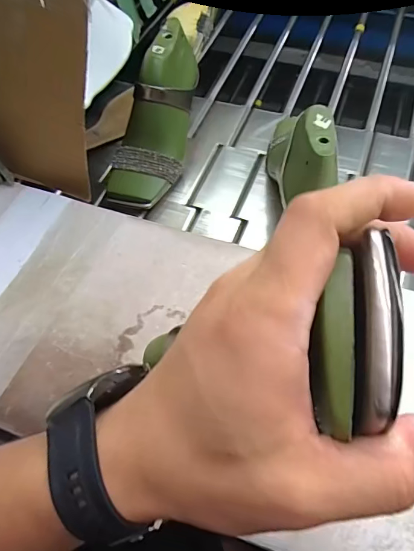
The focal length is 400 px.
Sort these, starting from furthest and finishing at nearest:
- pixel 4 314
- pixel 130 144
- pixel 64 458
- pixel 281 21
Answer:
pixel 281 21 → pixel 130 144 → pixel 4 314 → pixel 64 458

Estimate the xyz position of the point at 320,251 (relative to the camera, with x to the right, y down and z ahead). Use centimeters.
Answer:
(3.6, -0.8, 12.9)

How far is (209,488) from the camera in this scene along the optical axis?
135 mm

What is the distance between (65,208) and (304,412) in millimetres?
403

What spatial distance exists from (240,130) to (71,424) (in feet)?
1.789

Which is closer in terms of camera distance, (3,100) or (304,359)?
(304,359)

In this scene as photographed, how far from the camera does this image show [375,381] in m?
0.124

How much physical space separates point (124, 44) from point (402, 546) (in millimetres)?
566

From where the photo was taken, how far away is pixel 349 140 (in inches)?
23.33

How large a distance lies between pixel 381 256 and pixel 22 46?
0.392m

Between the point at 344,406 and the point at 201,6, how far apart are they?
0.745 m

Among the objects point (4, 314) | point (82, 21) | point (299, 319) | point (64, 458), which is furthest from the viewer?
point (4, 314)

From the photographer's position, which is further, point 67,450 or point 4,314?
point 4,314

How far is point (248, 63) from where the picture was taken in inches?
40.12

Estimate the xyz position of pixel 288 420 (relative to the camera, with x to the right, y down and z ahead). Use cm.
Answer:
(2.6, 4.6, 12.9)

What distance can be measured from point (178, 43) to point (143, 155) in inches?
5.79

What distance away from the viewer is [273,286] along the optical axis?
130 millimetres

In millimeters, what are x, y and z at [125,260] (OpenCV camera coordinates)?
(-87, -16, 431)

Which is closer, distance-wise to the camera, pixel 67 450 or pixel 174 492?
pixel 174 492

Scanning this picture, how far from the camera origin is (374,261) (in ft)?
0.435

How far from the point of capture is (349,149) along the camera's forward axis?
0.583m

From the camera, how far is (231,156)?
58.6cm

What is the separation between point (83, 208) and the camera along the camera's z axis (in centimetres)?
46.1
